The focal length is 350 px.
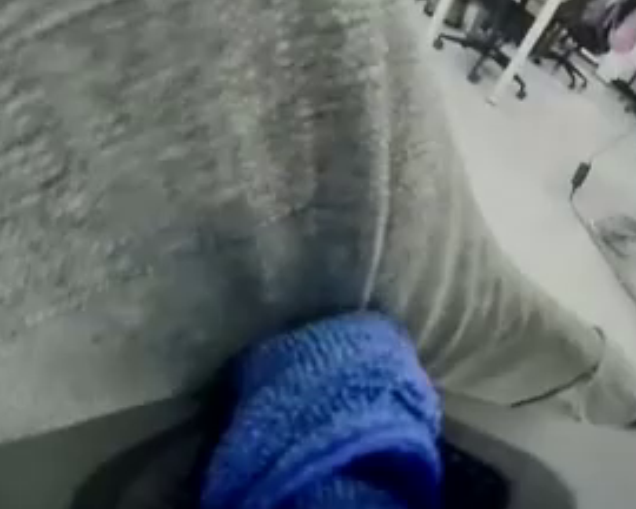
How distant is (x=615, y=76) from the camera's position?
3313 millimetres

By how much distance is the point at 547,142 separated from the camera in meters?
1.81

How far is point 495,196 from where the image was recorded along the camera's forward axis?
1359 mm

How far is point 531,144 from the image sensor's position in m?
1.72

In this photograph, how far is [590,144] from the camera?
2.04 meters
